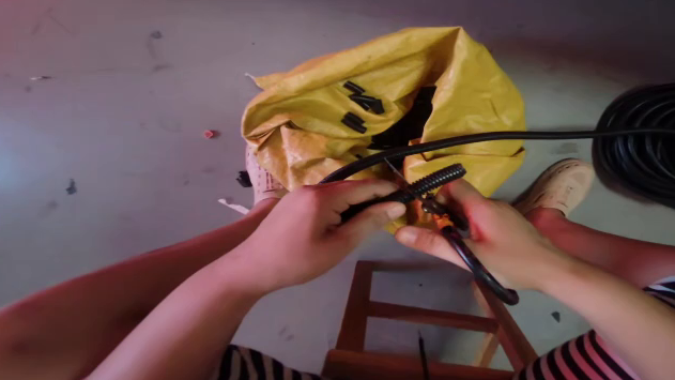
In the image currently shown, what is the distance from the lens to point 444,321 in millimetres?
614

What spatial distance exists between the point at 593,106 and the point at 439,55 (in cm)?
40.8

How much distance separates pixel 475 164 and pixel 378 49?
0.282 m

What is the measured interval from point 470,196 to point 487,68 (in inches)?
12.57

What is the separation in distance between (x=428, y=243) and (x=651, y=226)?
86.2cm

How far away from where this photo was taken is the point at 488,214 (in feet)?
0.840

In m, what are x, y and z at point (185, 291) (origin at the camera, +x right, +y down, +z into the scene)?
(-0.091, 0.081, 0.259)

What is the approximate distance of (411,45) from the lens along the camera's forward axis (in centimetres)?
43.7

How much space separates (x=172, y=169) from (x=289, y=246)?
2.065 feet

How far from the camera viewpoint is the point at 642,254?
0.372 metres

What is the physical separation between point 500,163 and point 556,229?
18.1cm

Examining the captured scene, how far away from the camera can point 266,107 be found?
543 mm

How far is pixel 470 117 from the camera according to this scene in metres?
0.523

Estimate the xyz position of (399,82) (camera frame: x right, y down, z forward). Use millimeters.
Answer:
(104, -242, 544)

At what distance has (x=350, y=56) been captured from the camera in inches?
18.42

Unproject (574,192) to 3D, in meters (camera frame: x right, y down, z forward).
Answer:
(0.480, 0.013, 0.612)

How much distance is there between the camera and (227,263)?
10.02 inches

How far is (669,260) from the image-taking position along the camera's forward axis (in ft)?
1.118
